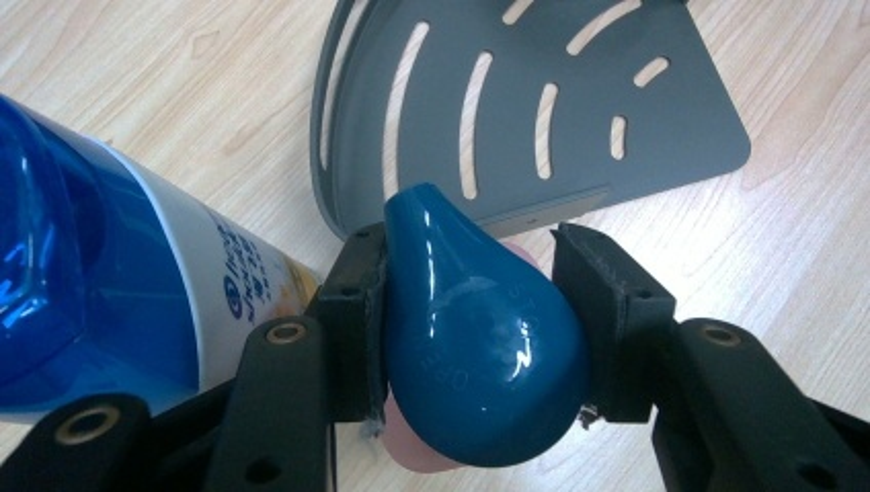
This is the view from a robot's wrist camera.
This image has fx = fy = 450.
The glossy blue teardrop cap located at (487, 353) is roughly 3.7 cm across.
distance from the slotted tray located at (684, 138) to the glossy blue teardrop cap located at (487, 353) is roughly 21.2 cm
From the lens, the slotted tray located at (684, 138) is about 23.4 cm away.
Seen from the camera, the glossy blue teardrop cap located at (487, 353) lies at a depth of 8.0 cm.
